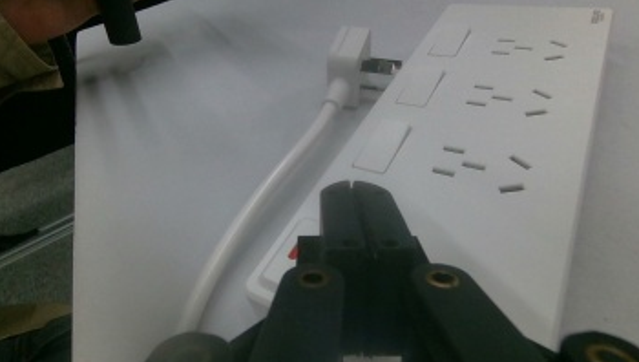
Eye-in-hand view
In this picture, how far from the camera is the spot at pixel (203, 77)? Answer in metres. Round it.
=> 0.29 m.
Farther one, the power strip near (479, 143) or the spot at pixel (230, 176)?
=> The spot at pixel (230, 176).
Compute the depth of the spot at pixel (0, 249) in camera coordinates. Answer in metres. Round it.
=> 1.23 m.
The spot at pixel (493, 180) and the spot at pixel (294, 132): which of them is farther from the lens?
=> The spot at pixel (294, 132).
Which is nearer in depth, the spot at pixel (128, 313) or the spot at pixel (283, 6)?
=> The spot at pixel (128, 313).
